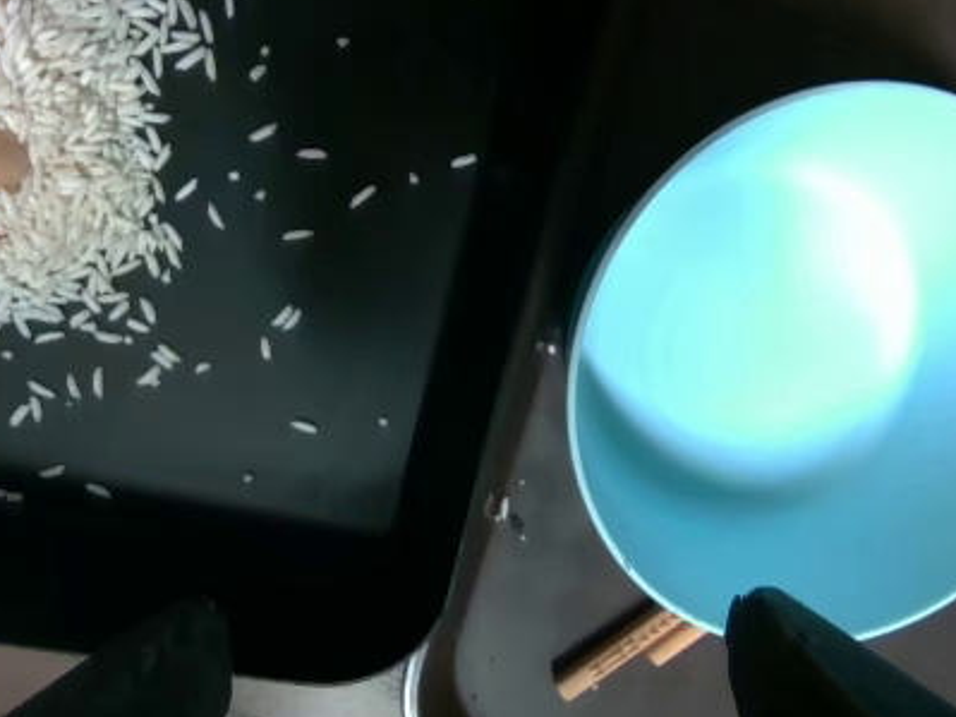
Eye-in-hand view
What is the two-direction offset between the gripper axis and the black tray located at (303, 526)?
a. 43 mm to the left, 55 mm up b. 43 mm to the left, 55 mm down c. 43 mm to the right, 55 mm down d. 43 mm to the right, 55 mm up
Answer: b
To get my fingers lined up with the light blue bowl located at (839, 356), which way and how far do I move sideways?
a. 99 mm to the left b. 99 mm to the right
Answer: b
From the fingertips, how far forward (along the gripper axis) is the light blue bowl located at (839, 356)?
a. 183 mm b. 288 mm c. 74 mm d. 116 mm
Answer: d
